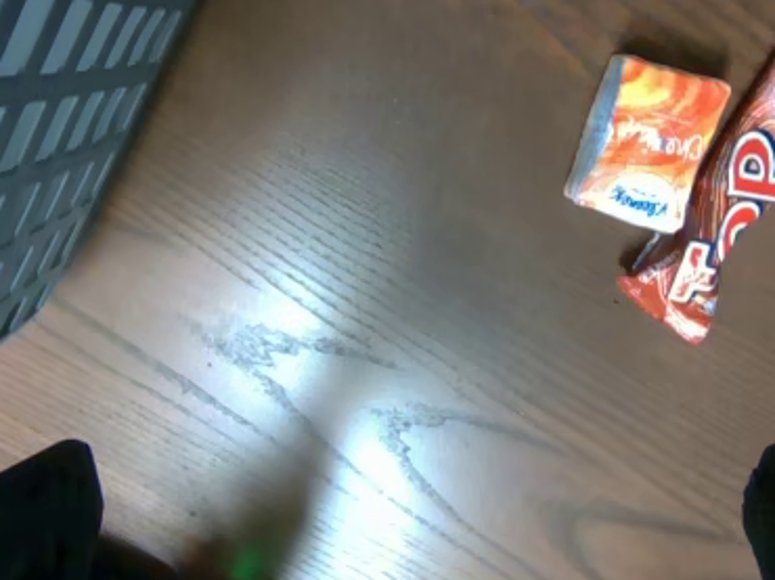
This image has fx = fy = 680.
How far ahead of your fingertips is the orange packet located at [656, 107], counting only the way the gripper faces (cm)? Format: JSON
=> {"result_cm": 23.3}
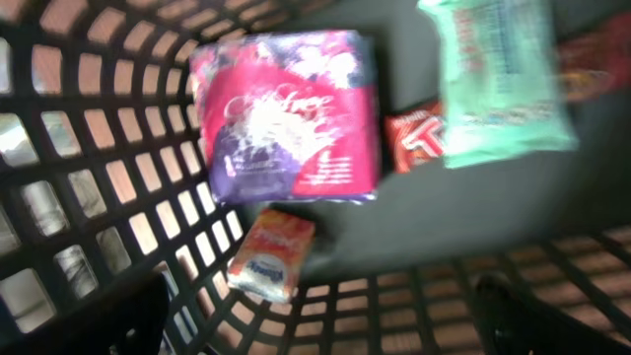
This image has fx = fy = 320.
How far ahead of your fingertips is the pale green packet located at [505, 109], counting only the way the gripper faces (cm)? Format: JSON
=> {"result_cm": 14.2}
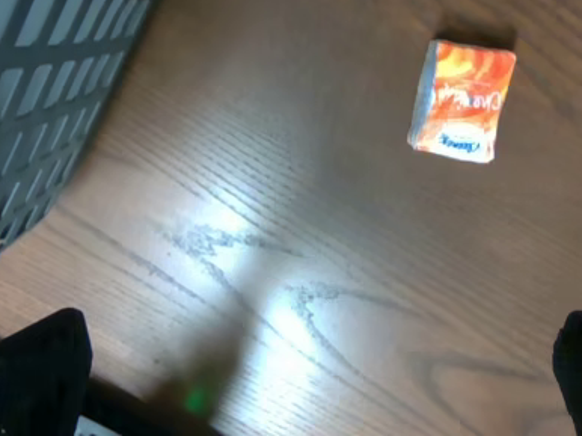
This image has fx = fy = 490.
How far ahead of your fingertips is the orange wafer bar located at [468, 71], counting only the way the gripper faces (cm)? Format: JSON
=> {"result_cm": 24.1}
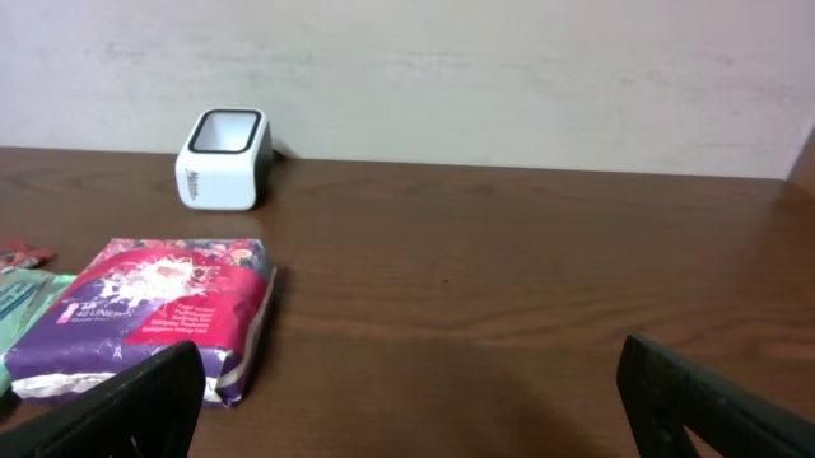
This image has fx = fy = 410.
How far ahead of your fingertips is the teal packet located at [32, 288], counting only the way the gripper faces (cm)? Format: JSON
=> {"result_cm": 18.6}
